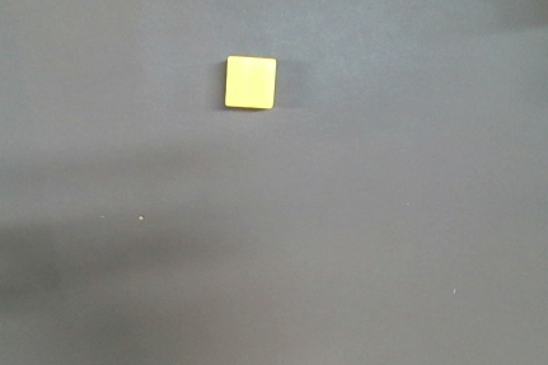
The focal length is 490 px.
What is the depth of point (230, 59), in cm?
50.0
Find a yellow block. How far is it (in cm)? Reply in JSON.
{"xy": [252, 74], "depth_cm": 50.2}
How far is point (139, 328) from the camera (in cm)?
61.1
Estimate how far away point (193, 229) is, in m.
0.581
